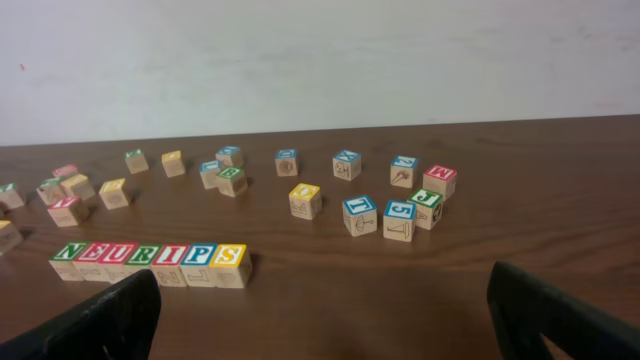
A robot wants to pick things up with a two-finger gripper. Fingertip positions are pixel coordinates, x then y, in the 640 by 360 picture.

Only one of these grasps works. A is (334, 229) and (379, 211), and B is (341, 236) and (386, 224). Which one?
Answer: A

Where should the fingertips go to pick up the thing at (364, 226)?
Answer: [[337, 227], [381, 216]]

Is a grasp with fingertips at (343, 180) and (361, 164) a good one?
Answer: Yes

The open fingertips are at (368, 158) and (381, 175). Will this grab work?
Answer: No

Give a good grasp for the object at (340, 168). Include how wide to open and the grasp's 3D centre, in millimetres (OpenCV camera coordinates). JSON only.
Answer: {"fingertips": [[328, 165], [364, 180]], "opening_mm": 70, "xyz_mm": [42, -9, 468]}

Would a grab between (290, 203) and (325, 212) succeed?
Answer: Yes

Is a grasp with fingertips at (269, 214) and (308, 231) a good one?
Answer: No

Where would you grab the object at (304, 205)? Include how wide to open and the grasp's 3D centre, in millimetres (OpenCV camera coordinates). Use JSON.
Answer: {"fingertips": [[281, 204], [334, 211]], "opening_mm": 71, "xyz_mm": [-12, 37, 405]}

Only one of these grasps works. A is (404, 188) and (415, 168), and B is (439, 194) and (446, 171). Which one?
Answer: A

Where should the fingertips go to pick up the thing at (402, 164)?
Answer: [[374, 179], [431, 172]]

